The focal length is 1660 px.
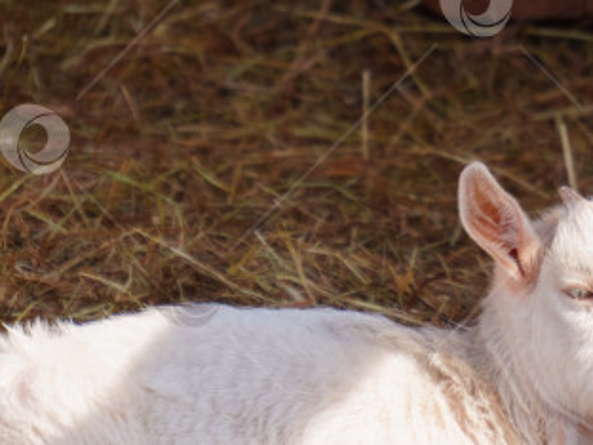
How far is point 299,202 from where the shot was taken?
5.62 m

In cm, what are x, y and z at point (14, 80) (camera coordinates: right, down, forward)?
(-105, -53, 640)

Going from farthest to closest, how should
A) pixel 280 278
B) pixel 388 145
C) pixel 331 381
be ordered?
pixel 388 145
pixel 280 278
pixel 331 381

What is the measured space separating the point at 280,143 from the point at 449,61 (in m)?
0.91

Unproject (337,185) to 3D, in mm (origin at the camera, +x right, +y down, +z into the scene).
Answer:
(142, -127, 5749)

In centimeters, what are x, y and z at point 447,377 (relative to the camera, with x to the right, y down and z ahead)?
(35, 36, 388)

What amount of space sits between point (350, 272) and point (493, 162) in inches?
37.3

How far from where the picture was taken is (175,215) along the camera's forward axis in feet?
18.0

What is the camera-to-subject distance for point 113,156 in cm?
592

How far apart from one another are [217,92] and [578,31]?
1.47 meters

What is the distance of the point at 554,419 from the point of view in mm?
3779

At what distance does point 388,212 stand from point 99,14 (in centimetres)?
185

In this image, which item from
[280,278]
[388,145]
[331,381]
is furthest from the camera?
[388,145]

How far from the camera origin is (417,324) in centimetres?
481

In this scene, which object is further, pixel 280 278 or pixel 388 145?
pixel 388 145

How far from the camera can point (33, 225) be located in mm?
5452

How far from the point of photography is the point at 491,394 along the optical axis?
385 centimetres

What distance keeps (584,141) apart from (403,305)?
135 centimetres

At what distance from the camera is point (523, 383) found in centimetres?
382

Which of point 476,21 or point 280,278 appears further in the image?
point 476,21

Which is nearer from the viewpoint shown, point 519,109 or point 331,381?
point 331,381

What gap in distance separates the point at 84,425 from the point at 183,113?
9.15ft

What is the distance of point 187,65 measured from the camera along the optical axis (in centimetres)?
661
